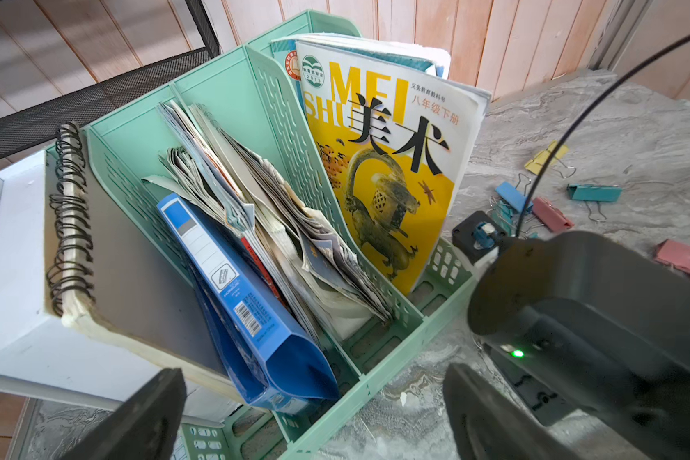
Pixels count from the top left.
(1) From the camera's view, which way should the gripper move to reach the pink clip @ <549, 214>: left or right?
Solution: Right.
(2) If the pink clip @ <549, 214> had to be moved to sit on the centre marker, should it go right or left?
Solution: Left.
